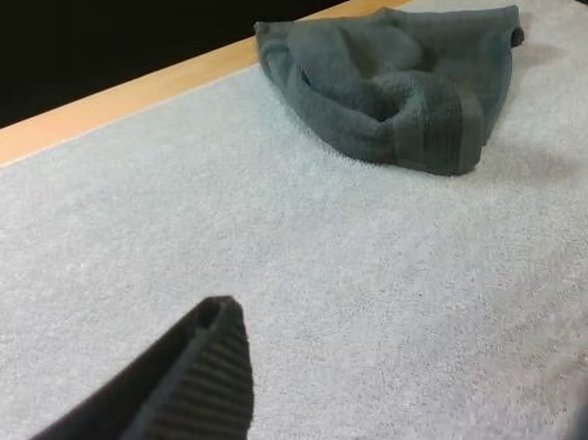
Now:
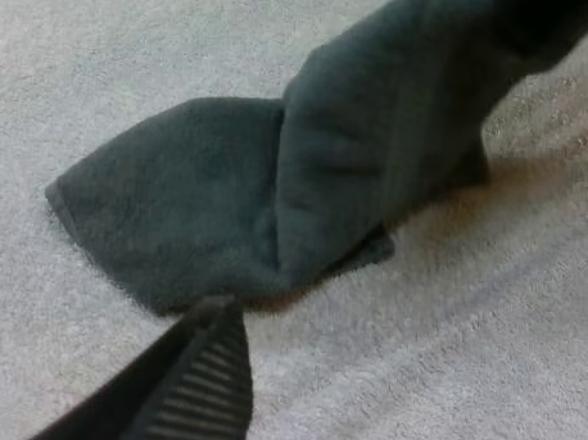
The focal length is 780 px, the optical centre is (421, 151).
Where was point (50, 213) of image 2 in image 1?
hidden
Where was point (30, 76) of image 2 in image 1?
[110, 296]
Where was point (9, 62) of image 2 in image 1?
[91, 284]
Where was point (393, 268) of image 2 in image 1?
out of view
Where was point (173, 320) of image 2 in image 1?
out of view
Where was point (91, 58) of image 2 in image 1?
[165, 273]
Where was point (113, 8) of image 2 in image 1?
[184, 223]
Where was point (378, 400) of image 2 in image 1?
out of view
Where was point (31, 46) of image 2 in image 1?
[111, 267]
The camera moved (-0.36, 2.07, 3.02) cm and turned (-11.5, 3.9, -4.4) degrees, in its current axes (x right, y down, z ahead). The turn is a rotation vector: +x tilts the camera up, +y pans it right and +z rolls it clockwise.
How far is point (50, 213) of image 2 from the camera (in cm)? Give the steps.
Same point in image 1: hidden, so can't triangulate
Depth ≈ 43.1 cm
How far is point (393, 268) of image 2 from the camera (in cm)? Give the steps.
Same point in image 1: out of view, so can't triangulate
Depth ≈ 43.1 cm
